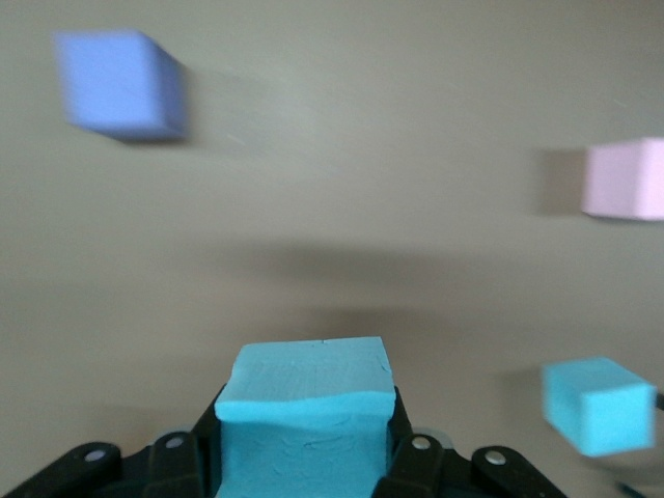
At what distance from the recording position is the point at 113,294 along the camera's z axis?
1.170 feet

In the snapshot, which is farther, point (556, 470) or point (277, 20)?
point (556, 470)

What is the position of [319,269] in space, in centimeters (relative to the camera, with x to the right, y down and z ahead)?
(-1.5, 1.4, 36.5)

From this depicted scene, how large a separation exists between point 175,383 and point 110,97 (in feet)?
0.823

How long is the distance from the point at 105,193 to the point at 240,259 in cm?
12.6

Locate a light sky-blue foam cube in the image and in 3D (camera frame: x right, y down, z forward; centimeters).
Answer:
(308, 415), at (-0.9, 5.2, 12.9)

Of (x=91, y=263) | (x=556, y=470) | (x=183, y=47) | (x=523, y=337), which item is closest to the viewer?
(x=183, y=47)

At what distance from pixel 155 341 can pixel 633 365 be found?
469 millimetres

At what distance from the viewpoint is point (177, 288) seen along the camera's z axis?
360 millimetres

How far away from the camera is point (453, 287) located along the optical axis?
37.6 centimetres

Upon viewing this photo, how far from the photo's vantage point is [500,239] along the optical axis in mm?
371

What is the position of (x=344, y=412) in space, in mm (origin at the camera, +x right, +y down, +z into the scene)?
(3, 51, 129)

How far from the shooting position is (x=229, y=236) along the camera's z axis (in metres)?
0.354

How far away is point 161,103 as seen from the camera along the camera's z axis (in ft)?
0.915

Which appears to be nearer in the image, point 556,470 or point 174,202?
point 174,202

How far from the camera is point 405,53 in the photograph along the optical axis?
33.7 cm

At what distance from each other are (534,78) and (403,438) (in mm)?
346

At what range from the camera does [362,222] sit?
14.18 inches
